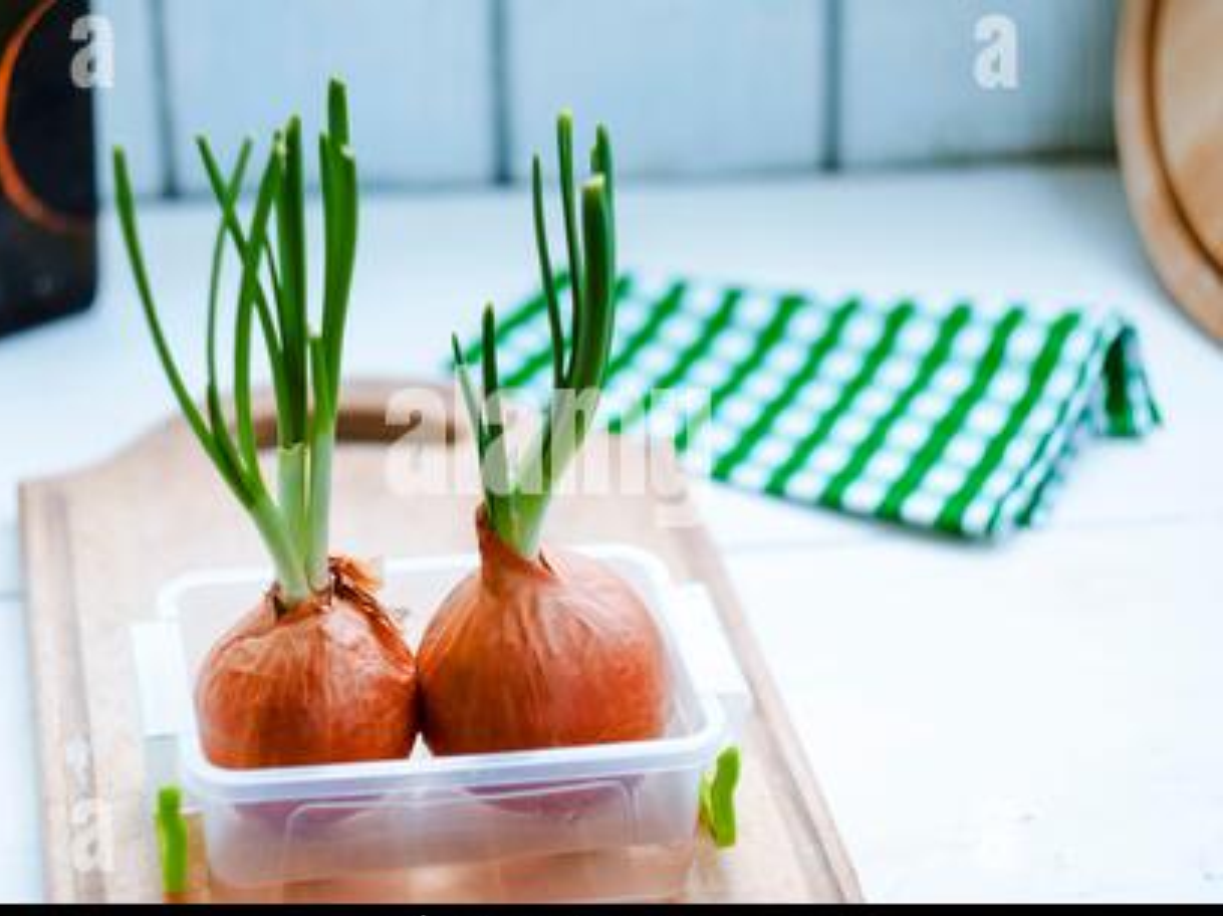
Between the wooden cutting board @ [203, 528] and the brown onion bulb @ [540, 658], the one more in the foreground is the brown onion bulb.
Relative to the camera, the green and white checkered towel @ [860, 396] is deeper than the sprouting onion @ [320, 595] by 36.1 cm.
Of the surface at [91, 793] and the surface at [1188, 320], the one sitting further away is the surface at [1188, 320].
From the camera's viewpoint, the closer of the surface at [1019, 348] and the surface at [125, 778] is the surface at [125, 778].
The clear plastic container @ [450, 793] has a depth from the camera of 109.0 cm.
